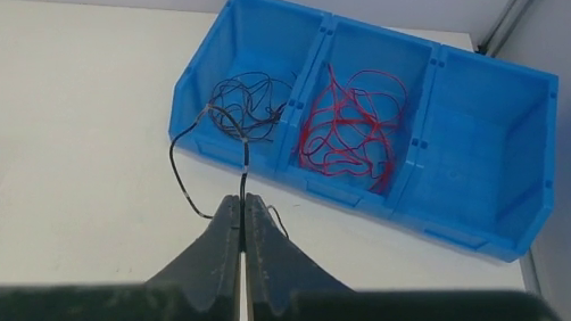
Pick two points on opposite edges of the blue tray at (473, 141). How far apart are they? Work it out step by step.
Real size ≈ 45.0 cm
Edges: (185, 72), (552, 174)
Size in the image = √((552 − 185)² + (174 − 72)²) = 381 px
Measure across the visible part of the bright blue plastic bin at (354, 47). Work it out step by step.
Real size ≈ 25.0 cm
Edges: (336, 202), (381, 27)
Size in the image = √((381 − 336)² + (202 − 27)²) = 181 px
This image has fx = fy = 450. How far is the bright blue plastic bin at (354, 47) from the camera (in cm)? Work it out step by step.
Distance from the camera = focal length × real size ÷ size in the image = 450 × 25.0 ÷ 181 = 62.2 cm
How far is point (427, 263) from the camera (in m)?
0.553
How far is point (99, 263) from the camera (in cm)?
55.4
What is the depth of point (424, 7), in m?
0.730
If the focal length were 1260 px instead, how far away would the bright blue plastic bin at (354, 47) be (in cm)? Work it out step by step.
Distance from the camera = focal length × real size ÷ size in the image = 1260 × 25.0 ÷ 181 = 174.0 cm
